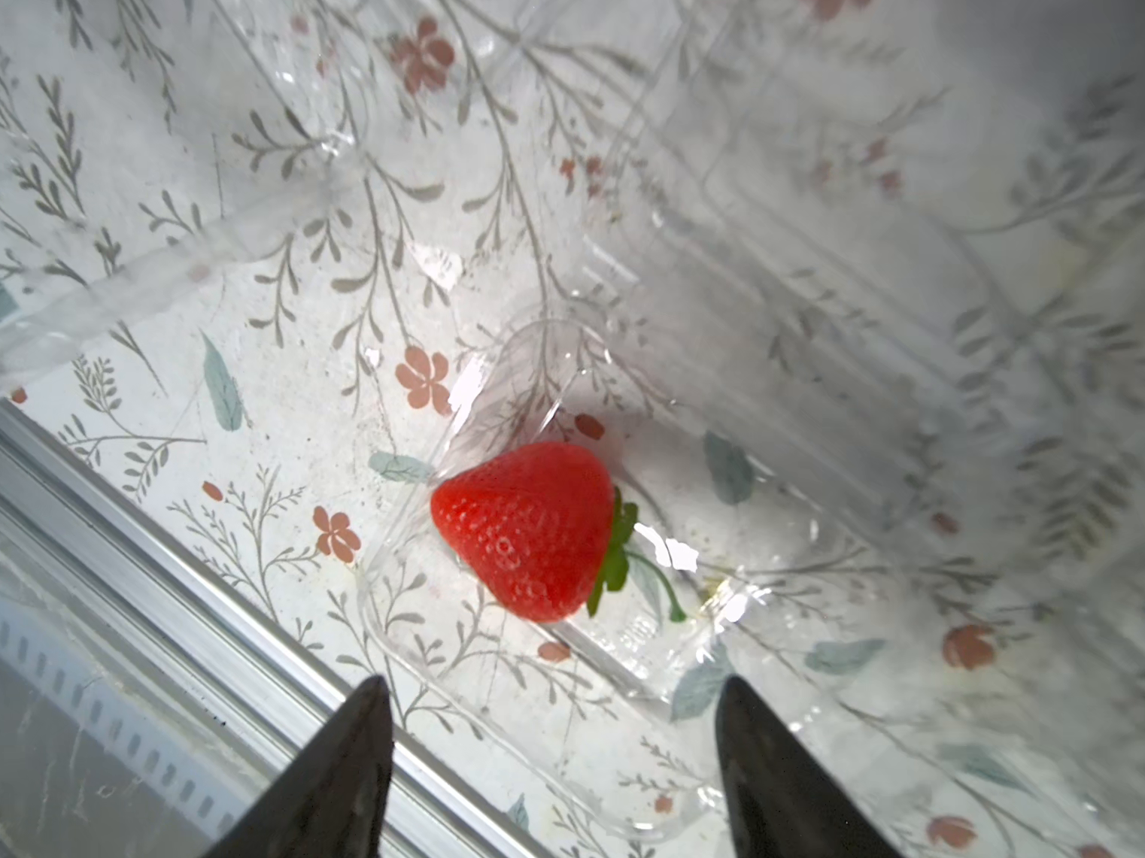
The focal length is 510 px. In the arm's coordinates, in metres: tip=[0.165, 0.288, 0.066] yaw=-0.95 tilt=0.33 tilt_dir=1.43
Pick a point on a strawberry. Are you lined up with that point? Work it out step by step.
Strawberry: pixel (533, 518)
Going straight down, the gripper lands at: (604, 569)
Error right in the picture ≈ -0.011 m
Error up in the picture ≈ 0.026 m
Picture right, in the arm's axes = (cos(yaw), sin(yaw)) = (cos(-0.95), sin(-0.95)) = (0.582, -0.813)
Picture up, in the arm's axes = (-sin(yaw), cos(yaw)) = (0.813, 0.582)
Move = error right × picture right + error up × picture up = -0.011 × (0.582, -0.813) + 0.026 × (0.813, 0.582) = (0.015, 0.024) m
Goal = tip + move = (0.165, 0.288) + (0.015, 0.024) = (0.180, 0.312) m
Distance to move = √(0.015² + 0.024²) = 0.028 m
Lined up (within 0.02 m)? 0.028 ≥ 0.02, so no
